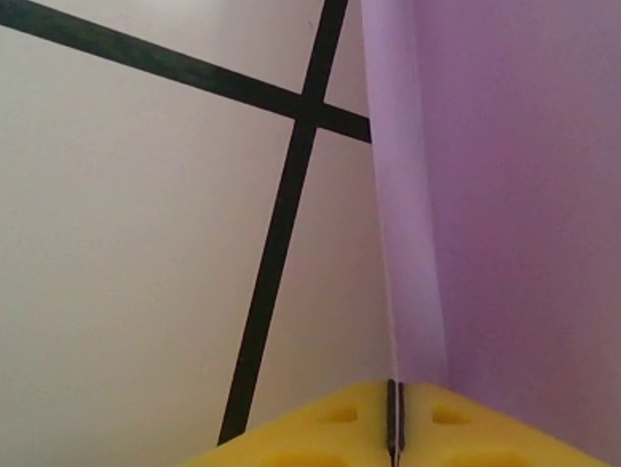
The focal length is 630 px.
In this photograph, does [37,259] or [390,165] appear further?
[390,165]

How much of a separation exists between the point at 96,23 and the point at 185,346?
0.046 metres

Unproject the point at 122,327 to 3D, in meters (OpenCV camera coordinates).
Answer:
(-0.025, 0.012, 0.090)

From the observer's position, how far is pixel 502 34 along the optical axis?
0.323 feet

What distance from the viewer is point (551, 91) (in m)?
0.100

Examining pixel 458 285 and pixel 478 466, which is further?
pixel 458 285

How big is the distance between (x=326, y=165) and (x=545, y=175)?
1.50 inches

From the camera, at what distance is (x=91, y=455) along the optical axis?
90 mm

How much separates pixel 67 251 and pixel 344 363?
1.83 inches

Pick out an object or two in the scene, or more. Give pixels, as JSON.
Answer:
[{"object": "lilac paper plane", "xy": [597, 117]}]

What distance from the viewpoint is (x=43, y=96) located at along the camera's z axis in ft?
0.268

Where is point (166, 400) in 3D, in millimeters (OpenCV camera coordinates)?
(-20, 23, 94)

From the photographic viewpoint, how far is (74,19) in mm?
82

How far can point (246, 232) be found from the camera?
0.096m

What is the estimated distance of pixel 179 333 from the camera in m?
0.093

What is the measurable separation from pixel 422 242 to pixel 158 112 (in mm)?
50

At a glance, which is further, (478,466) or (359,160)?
(359,160)

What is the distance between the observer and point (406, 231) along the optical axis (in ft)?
0.360
